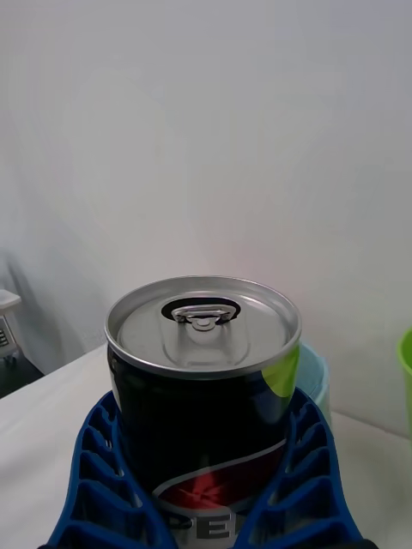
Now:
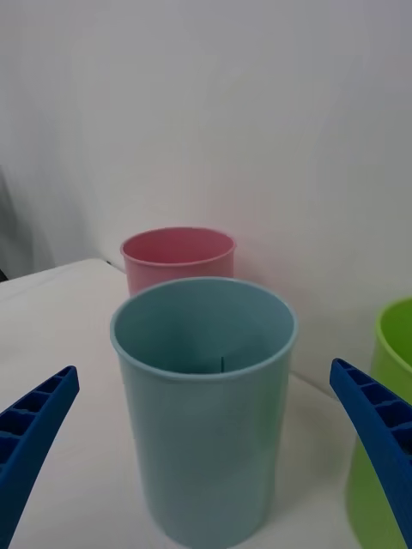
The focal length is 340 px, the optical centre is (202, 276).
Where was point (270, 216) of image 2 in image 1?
[278, 270]
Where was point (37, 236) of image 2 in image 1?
[63, 326]
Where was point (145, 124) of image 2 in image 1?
[148, 211]
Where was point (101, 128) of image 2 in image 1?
[109, 220]
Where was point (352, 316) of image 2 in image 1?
[378, 346]
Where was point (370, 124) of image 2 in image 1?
[344, 179]
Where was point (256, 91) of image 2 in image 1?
[239, 169]
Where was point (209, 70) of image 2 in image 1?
[196, 159]
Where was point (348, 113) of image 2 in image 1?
[323, 173]
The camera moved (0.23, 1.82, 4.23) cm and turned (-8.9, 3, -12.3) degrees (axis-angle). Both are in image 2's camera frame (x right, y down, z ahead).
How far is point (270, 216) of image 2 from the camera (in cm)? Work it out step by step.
Match in image 1: (278, 270)
Lens distortion: small
Without the rotation = (278, 270) rotated by (8.9, -3, 12.3) degrees = (266, 232)
Parallax in y = 232 - 216 = 16 px
Pixels from centre = 232 - 276 = -44 px
Depth = (focal length * move down - pixels from centre * move ahead) / parallax = (340 * 1.82 - (-44) * 4.23) / 16 = (618.8 - (-186.12)) / 16 = 804.92 / 16 = 50.3 cm
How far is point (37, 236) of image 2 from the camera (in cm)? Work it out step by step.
Match in image 1: (63, 326)
Lens distortion: small
Without the rotation = (63, 326) rotated by (8.9, -3, 12.3) degrees = (40, 241)
Parallax in y = 241 - 236 = 5 px, too small to triangulate
Depth: about 158.6 cm
